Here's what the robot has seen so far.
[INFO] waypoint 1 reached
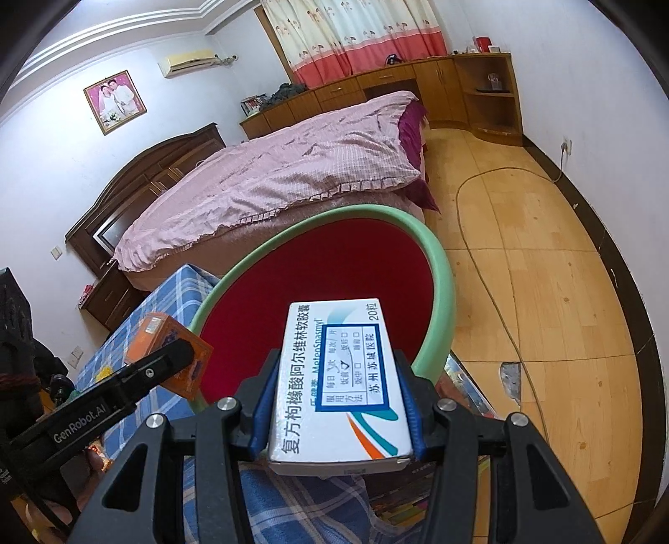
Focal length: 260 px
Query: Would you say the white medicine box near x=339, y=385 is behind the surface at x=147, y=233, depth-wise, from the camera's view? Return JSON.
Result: {"estimate": false}
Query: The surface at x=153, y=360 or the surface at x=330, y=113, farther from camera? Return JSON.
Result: {"estimate": "surface at x=330, y=113"}
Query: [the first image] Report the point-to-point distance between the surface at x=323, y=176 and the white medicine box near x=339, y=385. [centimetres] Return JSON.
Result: {"estimate_cm": 60.4}
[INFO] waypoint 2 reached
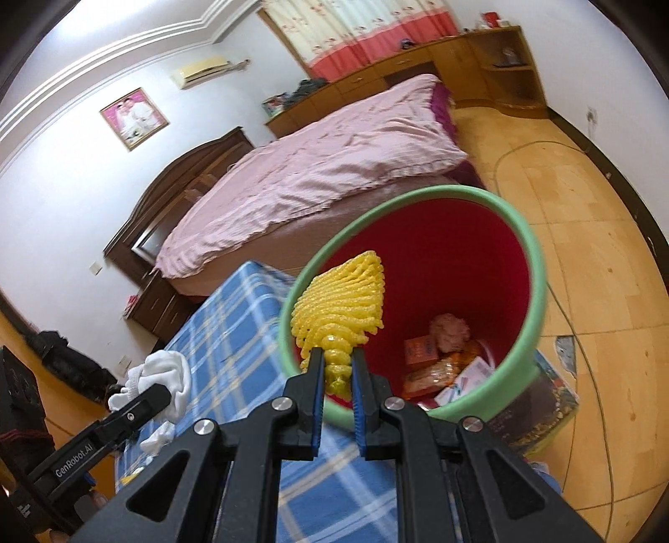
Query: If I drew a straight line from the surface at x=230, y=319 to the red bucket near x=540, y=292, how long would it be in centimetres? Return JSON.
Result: {"estimate_cm": 39.1}
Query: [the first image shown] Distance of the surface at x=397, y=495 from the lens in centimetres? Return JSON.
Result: {"estimate_cm": 26.1}
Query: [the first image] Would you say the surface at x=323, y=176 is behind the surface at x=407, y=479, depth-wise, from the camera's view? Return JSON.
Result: {"estimate": true}
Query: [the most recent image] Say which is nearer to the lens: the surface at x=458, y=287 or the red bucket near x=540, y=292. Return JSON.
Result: {"estimate": "red bucket near x=540, y=292"}
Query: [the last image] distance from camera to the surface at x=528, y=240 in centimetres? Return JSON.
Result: {"estimate_cm": 14.8}
